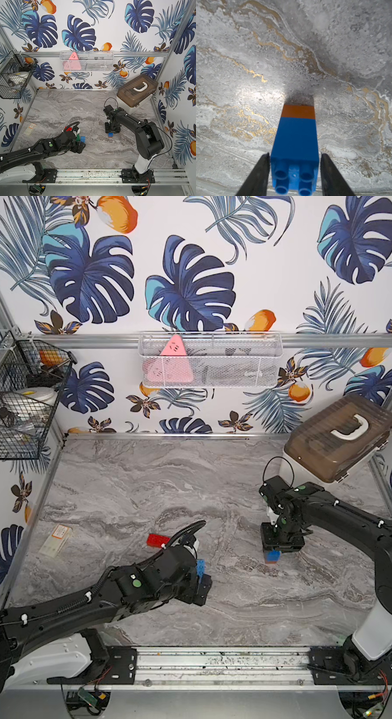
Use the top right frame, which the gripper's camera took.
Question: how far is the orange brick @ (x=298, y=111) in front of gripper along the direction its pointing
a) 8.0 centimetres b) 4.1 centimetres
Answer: b

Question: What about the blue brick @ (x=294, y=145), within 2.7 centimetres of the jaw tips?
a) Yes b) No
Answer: a

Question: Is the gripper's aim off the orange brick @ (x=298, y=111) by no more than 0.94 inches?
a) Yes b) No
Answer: a

